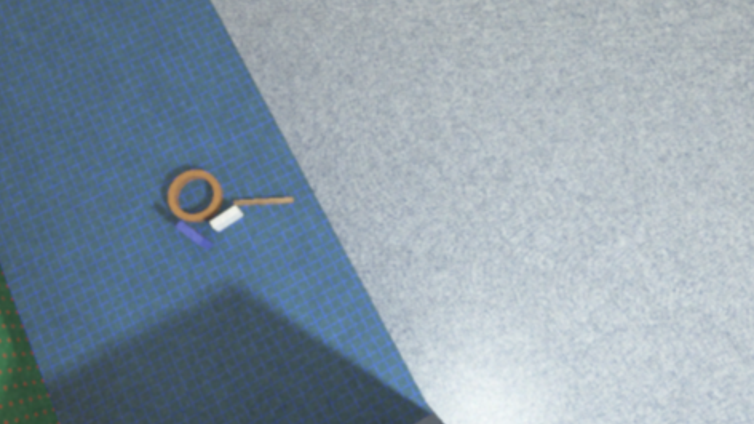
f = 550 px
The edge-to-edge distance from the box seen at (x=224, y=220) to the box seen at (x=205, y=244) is 0.9in.
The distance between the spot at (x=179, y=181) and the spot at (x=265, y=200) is 6.7in.
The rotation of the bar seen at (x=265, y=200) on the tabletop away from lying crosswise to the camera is 4°.
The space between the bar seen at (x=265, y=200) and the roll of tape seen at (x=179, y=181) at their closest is 1.0in.
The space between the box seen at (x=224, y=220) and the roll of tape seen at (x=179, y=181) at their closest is 0.7in.
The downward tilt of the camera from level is 79°.
